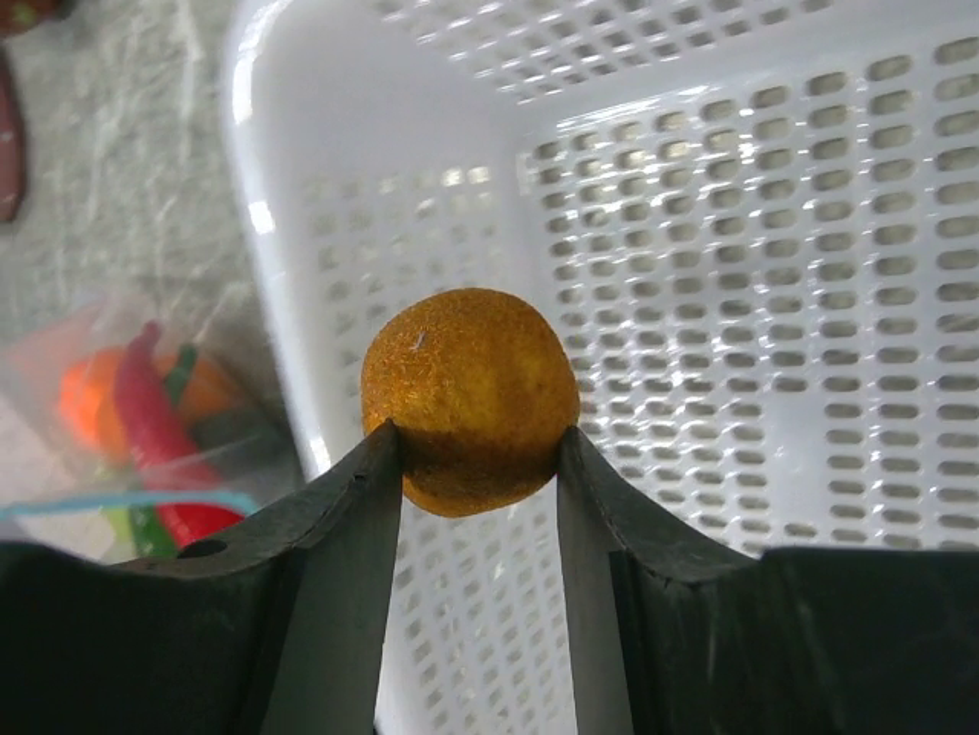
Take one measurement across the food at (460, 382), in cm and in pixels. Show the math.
Real span ≈ 5.4 cm
Opposite edges: (411, 306), (531, 493)
Span in pixels = √((531 − 411)² + (493 − 306)²) = 222 px
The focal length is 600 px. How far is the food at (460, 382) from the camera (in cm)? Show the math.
Depth = focal length × real span ÷ span in pixels = 600 × 5.4 ÷ 222 = 14.6 cm
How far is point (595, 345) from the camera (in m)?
0.244
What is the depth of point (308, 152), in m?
0.179
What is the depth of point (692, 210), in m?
0.210
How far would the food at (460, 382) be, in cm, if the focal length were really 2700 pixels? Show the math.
Depth = focal length × real span ÷ span in pixels = 2700 × 5.4 ÷ 222 = 65.7 cm
